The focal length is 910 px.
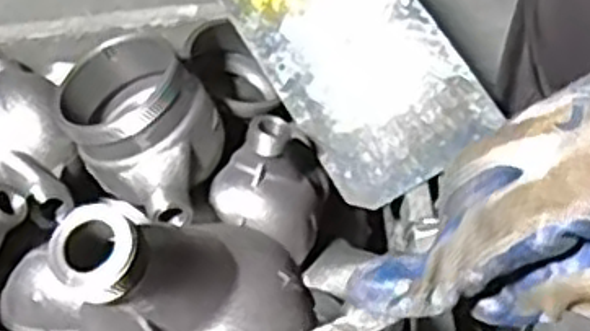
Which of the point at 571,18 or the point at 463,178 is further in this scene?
the point at 571,18

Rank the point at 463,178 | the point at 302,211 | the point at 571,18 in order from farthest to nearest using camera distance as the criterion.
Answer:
the point at 302,211 → the point at 571,18 → the point at 463,178

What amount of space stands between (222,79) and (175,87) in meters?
0.148

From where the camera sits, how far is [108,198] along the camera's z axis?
1.873 ft

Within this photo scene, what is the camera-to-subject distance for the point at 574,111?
26.8 centimetres

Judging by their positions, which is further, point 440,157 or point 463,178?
point 440,157

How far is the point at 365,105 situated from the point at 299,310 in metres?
0.311

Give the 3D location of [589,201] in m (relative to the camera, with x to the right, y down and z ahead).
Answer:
(0.083, 0.010, 0.253)

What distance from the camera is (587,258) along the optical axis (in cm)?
27.1

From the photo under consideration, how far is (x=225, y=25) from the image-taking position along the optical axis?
2.094 ft

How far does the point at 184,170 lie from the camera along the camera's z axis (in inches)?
20.75

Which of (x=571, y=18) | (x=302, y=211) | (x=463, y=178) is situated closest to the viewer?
(x=463, y=178)

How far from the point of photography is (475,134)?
59.6 centimetres

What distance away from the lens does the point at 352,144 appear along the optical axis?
0.591m

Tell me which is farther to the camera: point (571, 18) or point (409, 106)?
point (409, 106)

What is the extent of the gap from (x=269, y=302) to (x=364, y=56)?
34.5 cm

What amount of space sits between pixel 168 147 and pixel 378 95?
0.507 ft

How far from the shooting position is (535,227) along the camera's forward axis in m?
0.260

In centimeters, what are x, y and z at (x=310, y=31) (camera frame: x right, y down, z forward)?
(1.1, -9.2, 63.1)

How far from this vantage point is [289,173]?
561 millimetres

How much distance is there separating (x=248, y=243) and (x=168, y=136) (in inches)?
8.88

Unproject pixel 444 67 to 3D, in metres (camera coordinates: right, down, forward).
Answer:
(0.101, -0.066, 0.612)

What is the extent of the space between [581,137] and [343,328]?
0.099m
